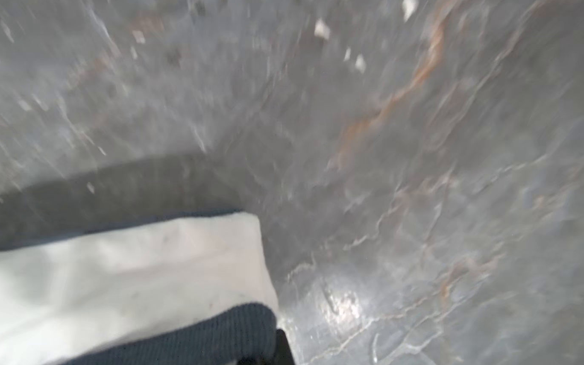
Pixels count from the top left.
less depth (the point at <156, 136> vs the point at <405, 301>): The point at <156, 136>
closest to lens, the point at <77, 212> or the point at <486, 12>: The point at <77, 212>
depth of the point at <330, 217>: 5 inches
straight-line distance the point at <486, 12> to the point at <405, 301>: 6 inches
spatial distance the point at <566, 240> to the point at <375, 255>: 4 inches
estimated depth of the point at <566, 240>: 6 inches
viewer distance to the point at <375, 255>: 6 inches
